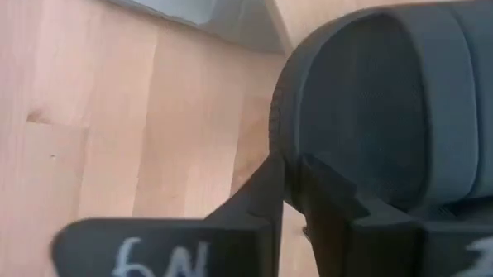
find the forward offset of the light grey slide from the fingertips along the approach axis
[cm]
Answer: 14.6
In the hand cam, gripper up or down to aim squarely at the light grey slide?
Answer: up
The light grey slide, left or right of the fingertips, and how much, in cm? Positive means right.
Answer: -4.8
